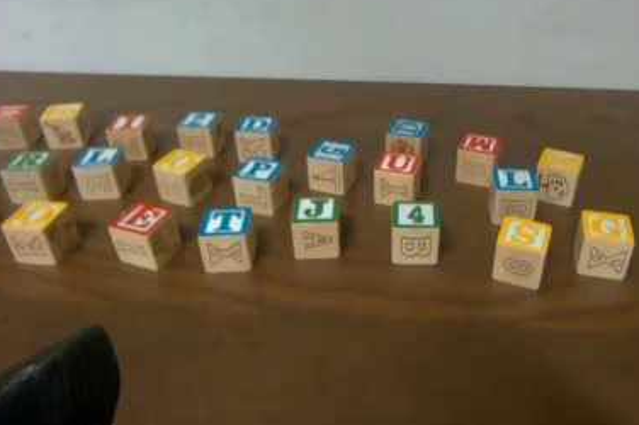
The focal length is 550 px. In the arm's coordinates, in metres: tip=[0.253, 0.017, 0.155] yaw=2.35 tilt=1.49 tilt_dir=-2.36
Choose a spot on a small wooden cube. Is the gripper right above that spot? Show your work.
Small wooden cube: pixel (605, 237)
Where the gripper would land: below the image
Error right in the image ≈ 0.135 m
Error up in the image ≈ 0.209 m
Image right, in the arm's axes = (cos(yaw), sin(yaw)) = (cos(2.35), sin(2.35)) = (-0.703, 0.711)
Image up, in the arm's axes = (-sin(yaw), cos(yaw)) = (-0.711, -0.703)
Move = error right · image right + error up · image up = 0.135 · (-0.703, 0.711) + 0.209 · (-0.711, -0.703) = (-0.244, -0.051) m
Goal = tip + move = (0.253, 0.017) + (-0.244, -0.051) = (0.009, -0.034) m
Length of the move = √((-0.244)² + (-0.051)²) = 0.249 m
Lined up (within 0.02 m)? 0.249 ≥ 0.02, so no
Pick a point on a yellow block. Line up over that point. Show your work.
Yellow block: pixel (522, 233)
Where the gripper would land: below the image
Error right in the image ≈ 0.084 m
Error up in the image ≈ 0.212 m
Image right, in the arm's axes = (cos(yaw), sin(yaw)) = (cos(2.35), sin(2.35)) = (-0.703, 0.711)
Image up, in the arm's axes = (-sin(yaw), cos(yaw)) = (-0.711, -0.703)
Move = error right · image right + error up · image up = 0.084 · (-0.703, 0.711) + 0.212 · (-0.711, -0.703) = (-0.210, -0.089) m
Goal = tip + move = (0.253, 0.017) + (-0.210, -0.089) = (0.043, -0.072) m
Length of the move = √((-0.210)² + (-0.089)²) = 0.228 m
Lined up to begin with (within 0.02 m)? 0.228 ≥ 0.02, so no
